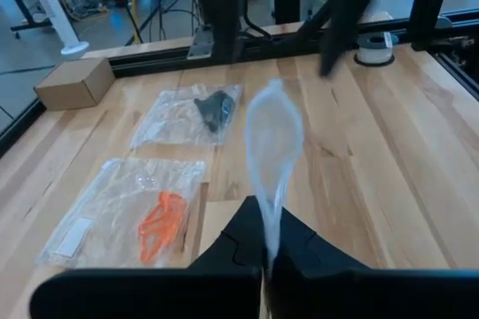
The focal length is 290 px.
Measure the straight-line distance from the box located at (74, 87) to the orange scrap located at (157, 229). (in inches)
The real-world distance between the box located at (74, 87) and the orange scrap located at (157, 229) is approximately 14.0 in.
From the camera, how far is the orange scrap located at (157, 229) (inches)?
The range from the camera to the orange scrap located at (157, 229) is 12.2 in.
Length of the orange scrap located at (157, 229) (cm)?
From one end to the other, the orange scrap located at (157, 229) is roughly 7.8 cm.
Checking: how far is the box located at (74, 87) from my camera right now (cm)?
The camera sees the box located at (74, 87) at a depth of 51.5 cm.
